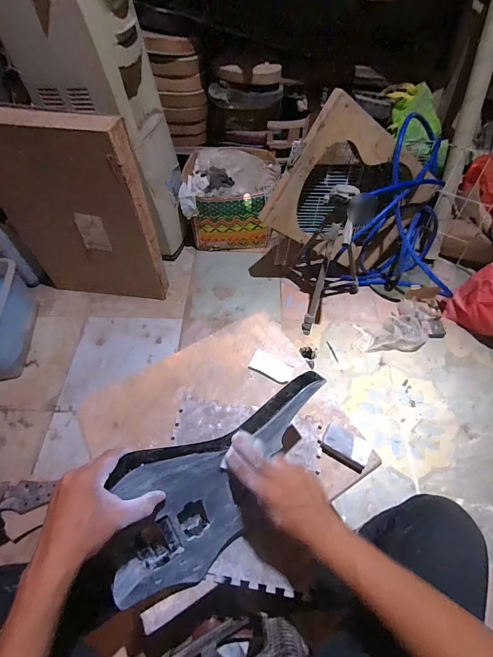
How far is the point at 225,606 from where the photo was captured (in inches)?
31.56

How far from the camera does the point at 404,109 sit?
53.37 inches

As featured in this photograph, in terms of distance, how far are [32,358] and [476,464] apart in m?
1.568

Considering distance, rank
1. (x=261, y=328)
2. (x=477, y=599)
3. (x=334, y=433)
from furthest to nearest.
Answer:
(x=261, y=328) > (x=334, y=433) > (x=477, y=599)

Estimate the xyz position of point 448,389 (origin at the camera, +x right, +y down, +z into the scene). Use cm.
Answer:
(71.5, 21.5, 116.2)

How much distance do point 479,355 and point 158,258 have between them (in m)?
1.275

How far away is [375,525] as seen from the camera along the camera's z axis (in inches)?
22.37

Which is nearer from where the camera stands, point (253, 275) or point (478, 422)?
point (478, 422)

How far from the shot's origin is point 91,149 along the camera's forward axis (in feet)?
4.134

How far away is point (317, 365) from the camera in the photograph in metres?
1.237

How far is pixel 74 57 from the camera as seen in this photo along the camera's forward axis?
2.930 feet

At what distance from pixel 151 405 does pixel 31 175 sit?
3.430 ft

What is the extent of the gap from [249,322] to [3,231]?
3.421 ft

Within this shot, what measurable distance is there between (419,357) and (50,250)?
5.033 ft

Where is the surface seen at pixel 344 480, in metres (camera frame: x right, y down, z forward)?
(0.193, 0.299, 0.645)

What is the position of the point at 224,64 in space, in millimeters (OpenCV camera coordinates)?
(-88, -1055, 1310)

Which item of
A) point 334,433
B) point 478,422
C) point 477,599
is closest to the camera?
point 477,599

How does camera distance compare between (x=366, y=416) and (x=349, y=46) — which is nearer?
(x=366, y=416)

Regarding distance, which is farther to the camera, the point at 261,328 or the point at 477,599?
the point at 261,328

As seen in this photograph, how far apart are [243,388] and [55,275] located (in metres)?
1.085

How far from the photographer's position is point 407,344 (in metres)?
1.205

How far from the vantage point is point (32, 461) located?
3.429 feet

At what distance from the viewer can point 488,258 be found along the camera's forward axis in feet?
4.287
